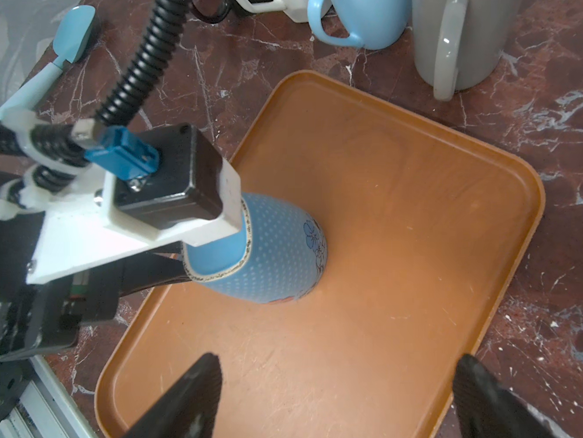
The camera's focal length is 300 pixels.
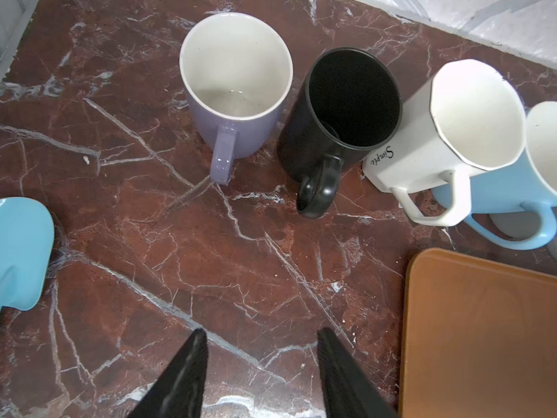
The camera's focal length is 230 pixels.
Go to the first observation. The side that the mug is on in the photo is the right.
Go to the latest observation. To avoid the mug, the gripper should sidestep left.
